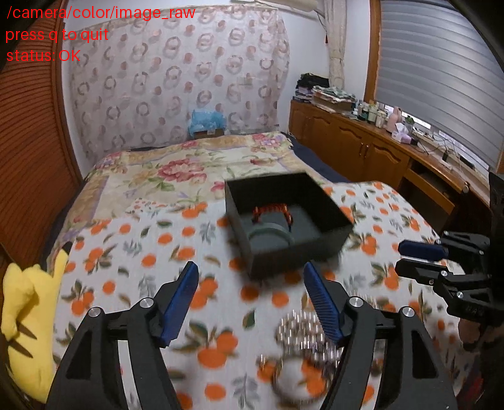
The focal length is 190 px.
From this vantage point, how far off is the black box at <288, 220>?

11.1 inches

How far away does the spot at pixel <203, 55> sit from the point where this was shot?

53.8 inches

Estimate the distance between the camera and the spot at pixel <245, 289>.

8.0 inches

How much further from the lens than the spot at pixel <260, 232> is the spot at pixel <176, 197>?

20.3 inches

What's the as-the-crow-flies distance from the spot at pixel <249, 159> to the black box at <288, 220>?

35.5 inches

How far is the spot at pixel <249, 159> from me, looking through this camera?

43.8 inches

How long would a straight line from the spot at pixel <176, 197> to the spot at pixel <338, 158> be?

55.5 inches

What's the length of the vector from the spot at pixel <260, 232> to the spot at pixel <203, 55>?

77.6 inches

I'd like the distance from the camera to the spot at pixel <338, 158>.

61.5 inches

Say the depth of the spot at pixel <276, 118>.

78.8 inches

